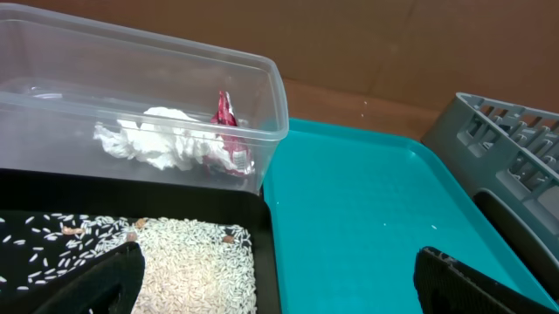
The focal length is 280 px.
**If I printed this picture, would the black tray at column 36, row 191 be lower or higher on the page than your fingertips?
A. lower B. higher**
B

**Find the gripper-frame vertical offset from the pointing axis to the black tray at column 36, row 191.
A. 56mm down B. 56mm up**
A

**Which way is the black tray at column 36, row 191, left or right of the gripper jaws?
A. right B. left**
B

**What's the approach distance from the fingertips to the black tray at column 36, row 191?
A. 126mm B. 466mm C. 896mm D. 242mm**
A

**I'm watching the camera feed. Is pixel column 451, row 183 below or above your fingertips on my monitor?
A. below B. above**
B

